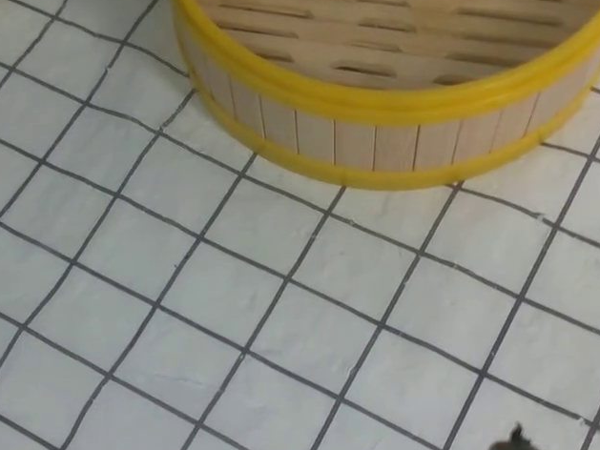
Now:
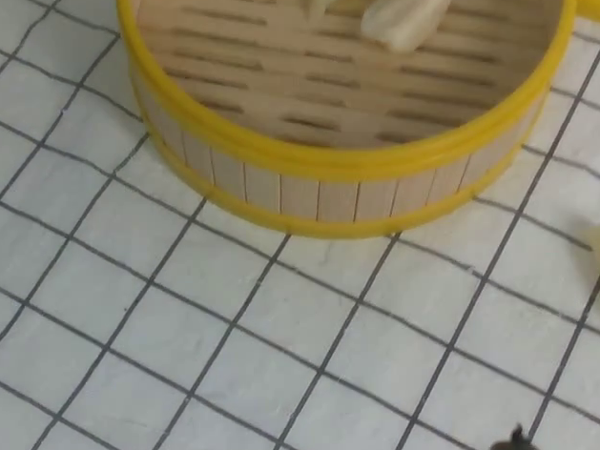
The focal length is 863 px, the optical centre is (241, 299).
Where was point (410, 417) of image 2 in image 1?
[479, 370]
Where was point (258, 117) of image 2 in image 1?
[311, 64]
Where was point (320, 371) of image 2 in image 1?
[381, 325]
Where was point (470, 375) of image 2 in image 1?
[543, 326]
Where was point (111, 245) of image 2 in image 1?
[159, 202]
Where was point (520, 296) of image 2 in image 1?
[595, 243]
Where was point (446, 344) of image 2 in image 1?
[516, 295]
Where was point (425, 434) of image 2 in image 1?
[496, 388]
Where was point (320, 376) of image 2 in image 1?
[380, 330]
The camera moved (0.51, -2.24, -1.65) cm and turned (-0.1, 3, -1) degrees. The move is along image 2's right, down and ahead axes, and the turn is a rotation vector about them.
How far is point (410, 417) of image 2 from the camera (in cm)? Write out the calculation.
Same point in image 1: (479, 370)
Lens distortion: small
Without the rotation = (479, 370) rotated by (0.1, -3, 1) degrees = (430, 371)
Parallax in y = 371 - 417 = -46 px
Pixels from centre = 371 - 299 = 72 px
Depth = (focal length * move down - pixels from centre * move ahead) / parallax = (863 * (-2.24) - 72 * (-1.65)) / (-46) = (-1933.12 - (-118.8)) / (-46) = -1814.32 / (-46) = 39.4 cm
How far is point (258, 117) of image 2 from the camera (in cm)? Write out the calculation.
Same point in image 1: (311, 64)
Lens distortion: small
Without the rotation = (311, 64) rotated by (0.1, -3, 1) degrees = (270, 64)
Parallax in y = 64 - 117 = -53 px
Pixels from centre = 64 - 299 = -235 px
Depth = (focal length * move down - pixels from centre * move ahead) / parallax = (863 * (-2.24) - (-235) * (-1.65)) / (-53) = (-1933.12 - 387.75) / (-53) = -2320.87 / (-53) = 43.8 cm
